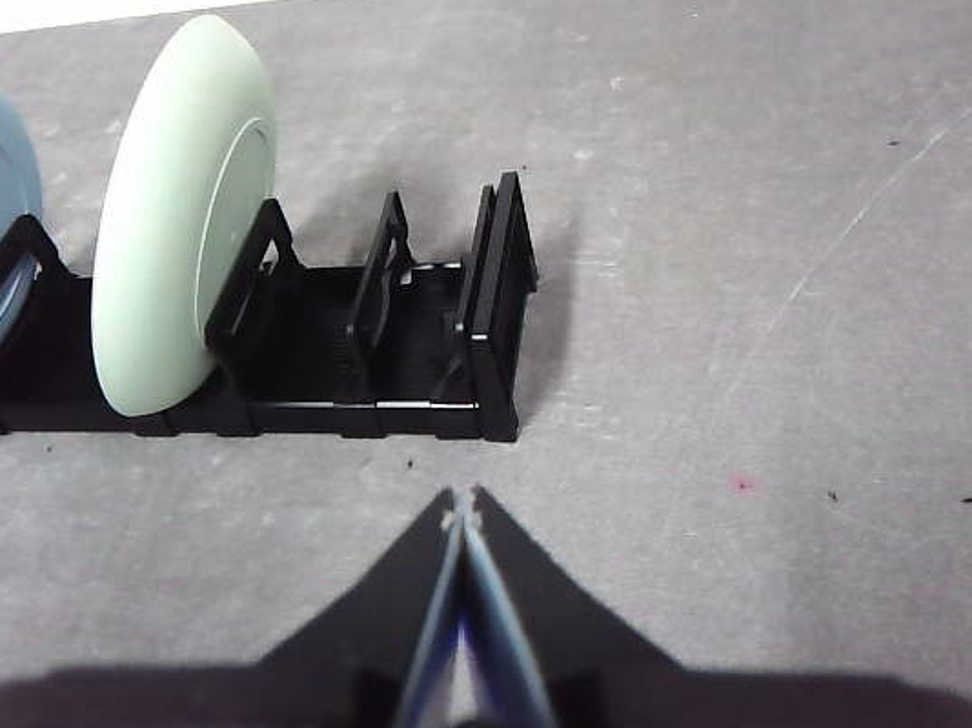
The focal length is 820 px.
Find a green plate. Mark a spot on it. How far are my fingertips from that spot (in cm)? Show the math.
Where the fingertips would meet: at (463, 508), depth ~ 13.4 cm
Green plate: at (181, 210), depth ~ 33.4 cm
Forward = object depth - fingertip depth = 33.4 - 13.4 = 20.0 cm
Right of the fingertips ~ -11.5 cm
Down from the fingertips ~ -8.3 cm
Straight-line distance = sqrt(forward**2 + right**2 + down**2) = sqrt(20.0**2 + (-11.5)**2 + (-8.3)**2) = 24.5 cm
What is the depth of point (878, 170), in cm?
48.6
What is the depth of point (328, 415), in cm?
43.0
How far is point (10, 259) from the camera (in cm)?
48.3
